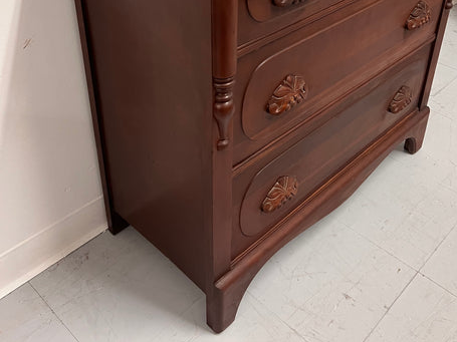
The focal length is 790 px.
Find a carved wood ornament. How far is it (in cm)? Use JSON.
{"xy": [223, 108], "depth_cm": 161.4}
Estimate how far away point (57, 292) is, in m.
2.065
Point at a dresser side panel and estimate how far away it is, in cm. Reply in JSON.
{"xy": [151, 73], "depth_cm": 178.6}
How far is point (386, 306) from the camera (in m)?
2.075
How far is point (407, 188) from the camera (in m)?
2.498
